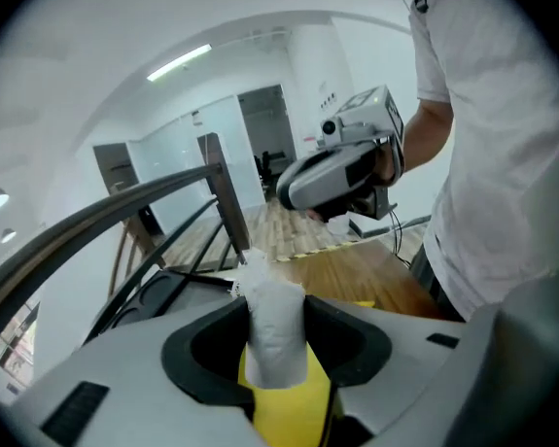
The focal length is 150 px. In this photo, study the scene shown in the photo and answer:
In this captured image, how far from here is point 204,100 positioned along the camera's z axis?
8.903 feet

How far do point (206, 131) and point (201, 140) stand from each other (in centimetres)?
262.3

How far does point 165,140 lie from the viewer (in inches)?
119.25

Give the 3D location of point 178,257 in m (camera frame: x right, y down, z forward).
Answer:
(-1.838, 0.604, 2.309)

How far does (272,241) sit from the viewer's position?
2.074m

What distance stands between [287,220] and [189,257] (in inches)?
72.55

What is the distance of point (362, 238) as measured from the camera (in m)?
1.615

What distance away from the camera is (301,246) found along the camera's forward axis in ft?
5.939

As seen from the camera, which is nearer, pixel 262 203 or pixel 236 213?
pixel 236 213

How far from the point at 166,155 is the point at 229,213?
3.551m

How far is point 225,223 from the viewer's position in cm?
127.8

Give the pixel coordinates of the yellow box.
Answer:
(290,421)

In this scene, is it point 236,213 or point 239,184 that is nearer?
point 236,213

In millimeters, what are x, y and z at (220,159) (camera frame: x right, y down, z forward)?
(-593, -646, 1353)

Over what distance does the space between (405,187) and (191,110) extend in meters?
4.542

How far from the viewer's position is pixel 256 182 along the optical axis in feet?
12.190

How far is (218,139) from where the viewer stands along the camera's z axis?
4.309 ft

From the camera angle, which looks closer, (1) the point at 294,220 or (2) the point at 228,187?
(2) the point at 228,187
